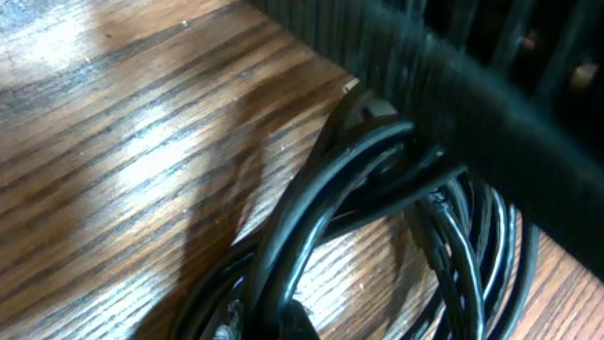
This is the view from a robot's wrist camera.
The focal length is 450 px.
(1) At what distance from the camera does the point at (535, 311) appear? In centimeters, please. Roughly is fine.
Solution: About 20 centimeters.
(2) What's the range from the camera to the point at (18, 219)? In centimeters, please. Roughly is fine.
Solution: About 9 centimeters.
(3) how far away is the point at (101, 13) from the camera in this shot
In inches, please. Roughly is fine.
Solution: About 4 inches.
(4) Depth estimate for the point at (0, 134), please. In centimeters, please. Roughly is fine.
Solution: About 9 centimeters.
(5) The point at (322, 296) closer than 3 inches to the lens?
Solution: No.
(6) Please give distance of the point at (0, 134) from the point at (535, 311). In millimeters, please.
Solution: About 208 millimeters.
